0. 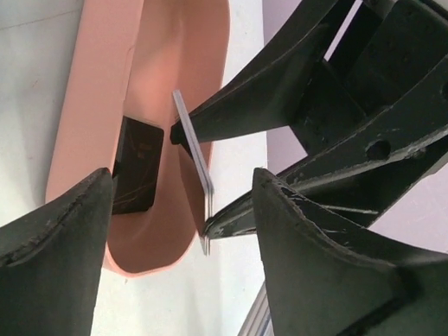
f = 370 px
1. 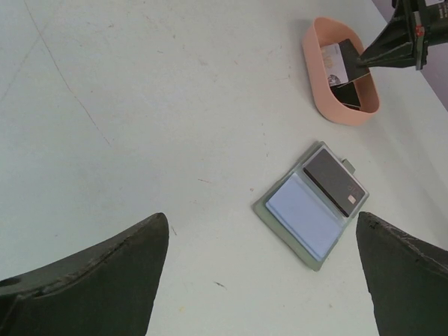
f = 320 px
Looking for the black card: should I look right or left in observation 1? Right.
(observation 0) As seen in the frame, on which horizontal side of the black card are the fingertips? Right.
